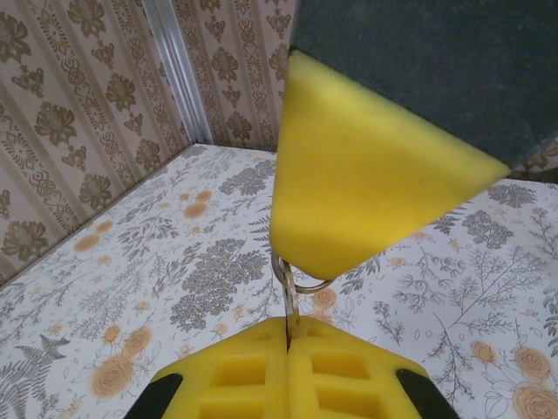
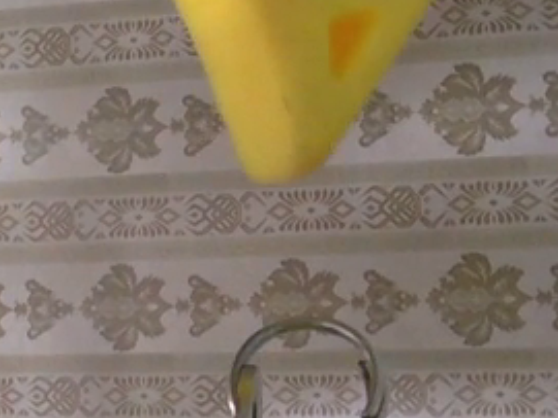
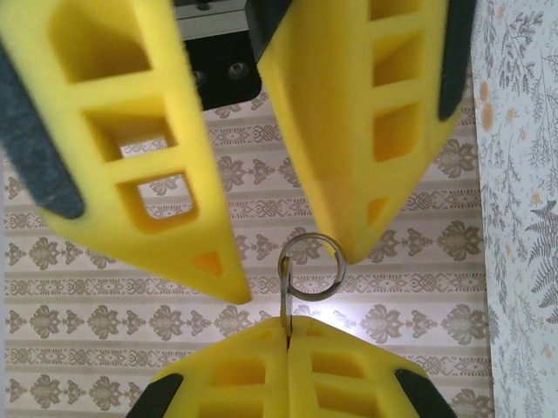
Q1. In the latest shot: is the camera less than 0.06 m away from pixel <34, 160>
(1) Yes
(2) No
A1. (1) Yes

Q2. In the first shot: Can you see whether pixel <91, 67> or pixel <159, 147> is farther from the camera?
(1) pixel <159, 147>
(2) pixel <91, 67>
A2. (1) pixel <159, 147>

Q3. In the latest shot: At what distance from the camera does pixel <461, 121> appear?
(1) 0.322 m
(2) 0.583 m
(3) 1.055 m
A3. (2) 0.583 m

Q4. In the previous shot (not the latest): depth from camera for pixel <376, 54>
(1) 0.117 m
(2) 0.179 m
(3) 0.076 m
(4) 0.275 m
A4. (3) 0.076 m

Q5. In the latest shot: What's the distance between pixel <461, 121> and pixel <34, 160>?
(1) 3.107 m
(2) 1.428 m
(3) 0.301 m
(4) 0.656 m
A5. (4) 0.656 m

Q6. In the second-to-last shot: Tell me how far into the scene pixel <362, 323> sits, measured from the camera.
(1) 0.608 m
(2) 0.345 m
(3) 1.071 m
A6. (1) 0.608 m

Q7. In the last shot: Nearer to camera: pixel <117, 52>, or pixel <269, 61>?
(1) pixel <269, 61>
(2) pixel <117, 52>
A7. (2) pixel <117, 52>

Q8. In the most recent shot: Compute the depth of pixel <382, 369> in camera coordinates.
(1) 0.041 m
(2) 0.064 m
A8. (2) 0.064 m

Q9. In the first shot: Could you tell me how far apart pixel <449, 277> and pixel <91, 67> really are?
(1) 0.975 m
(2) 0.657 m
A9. (2) 0.657 m

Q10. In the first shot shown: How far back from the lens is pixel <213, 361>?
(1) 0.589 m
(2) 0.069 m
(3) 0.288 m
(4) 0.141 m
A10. (2) 0.069 m

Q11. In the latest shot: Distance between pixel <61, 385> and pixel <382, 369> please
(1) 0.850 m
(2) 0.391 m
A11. (1) 0.850 m

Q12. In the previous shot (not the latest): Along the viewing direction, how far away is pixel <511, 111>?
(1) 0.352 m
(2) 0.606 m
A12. (2) 0.606 m

